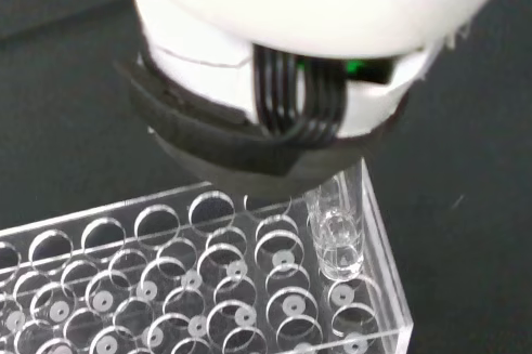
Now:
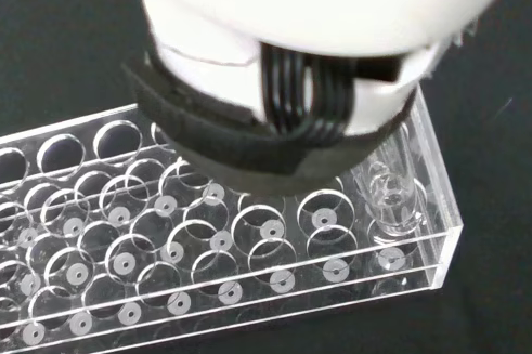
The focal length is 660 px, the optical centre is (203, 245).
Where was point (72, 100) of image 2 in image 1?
[60, 190]
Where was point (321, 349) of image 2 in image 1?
out of view
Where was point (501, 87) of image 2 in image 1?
[451, 186]
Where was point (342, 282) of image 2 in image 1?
out of view
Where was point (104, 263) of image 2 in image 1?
[88, 350]
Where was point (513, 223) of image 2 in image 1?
[465, 313]
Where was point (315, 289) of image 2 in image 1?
out of view
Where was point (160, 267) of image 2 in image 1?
out of view
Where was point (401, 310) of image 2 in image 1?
out of view
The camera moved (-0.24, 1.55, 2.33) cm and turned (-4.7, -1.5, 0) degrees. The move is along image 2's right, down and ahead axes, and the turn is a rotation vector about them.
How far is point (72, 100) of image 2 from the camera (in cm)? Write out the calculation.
Same point in image 1: (60, 190)
Lens distortion: small
Without the rotation = (60, 190) rotated by (4.7, 1.5, 0) degrees = (77, 135)
Disparity in y = 135 - 100 = 35 px
Pixels from centre = 135 - 245 = -110 px
Depth = (focal length * move down - pixels from centre * move ahead) / disparity = (660 * 1.55 - (-110) * 2.33) / 35 = (1023 - (-256.3)) / 35 = 1279.3 / 35 = 36.6 cm
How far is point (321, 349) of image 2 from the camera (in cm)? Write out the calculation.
Same point in image 1: out of view, so can't triangulate
Estimated depth: about 28.2 cm
